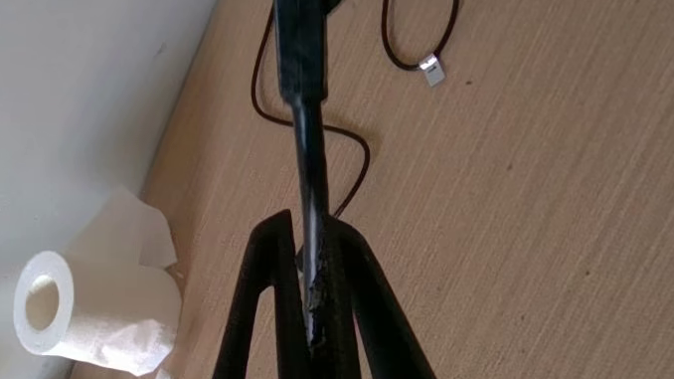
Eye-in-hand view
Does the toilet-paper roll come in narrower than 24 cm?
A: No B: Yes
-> B
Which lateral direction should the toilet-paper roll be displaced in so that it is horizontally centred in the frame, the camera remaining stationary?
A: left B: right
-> B
